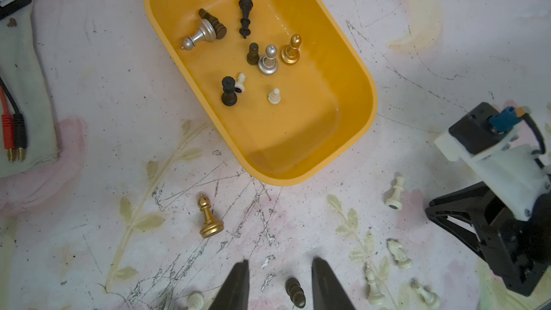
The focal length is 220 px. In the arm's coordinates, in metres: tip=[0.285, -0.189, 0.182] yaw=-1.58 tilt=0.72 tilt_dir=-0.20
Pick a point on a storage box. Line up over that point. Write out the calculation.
Storage box: pixel (311, 134)
Where the gripper would land: (258, 231)
Error right in the picture ≈ 0.065 m
Error up in the picture ≈ 0.109 m
Picture right, in the arm's axes = (cos(yaw), sin(yaw)) = (cos(-1.58), sin(-1.58)) = (-0.009, -1.000)
Picture up, in the arm's axes = (-sin(yaw), cos(yaw)) = (1.000, -0.009)
Move = error right · picture right + error up · picture up = 0.065 · (-0.009, -1.000) + 0.109 · (1.000, -0.009) = (0.108, -0.066) m
New position = tip + move = (0.285, -0.189) + (0.108, -0.066) = (0.393, -0.255) m
Distance to move = √(0.108² + (-0.066)²) = 0.127 m
Lined up before moving (within 0.02 m)? 0.127 ≥ 0.02, so no
